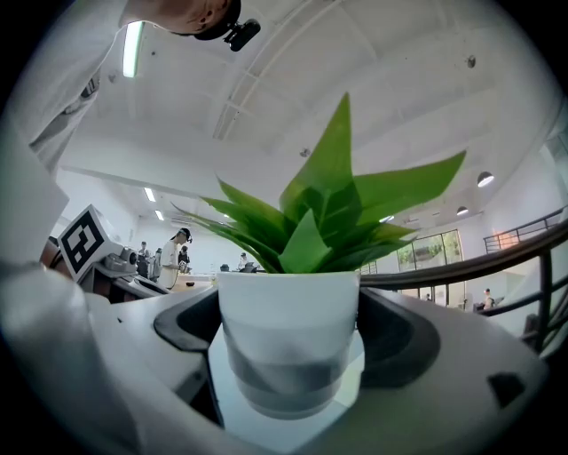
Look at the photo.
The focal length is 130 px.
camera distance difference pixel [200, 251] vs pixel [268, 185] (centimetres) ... 299
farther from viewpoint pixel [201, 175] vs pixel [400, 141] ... pixel [400, 141]
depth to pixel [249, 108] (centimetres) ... 185
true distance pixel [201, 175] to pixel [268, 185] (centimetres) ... 138
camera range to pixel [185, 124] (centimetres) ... 178
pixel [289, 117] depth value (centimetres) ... 212
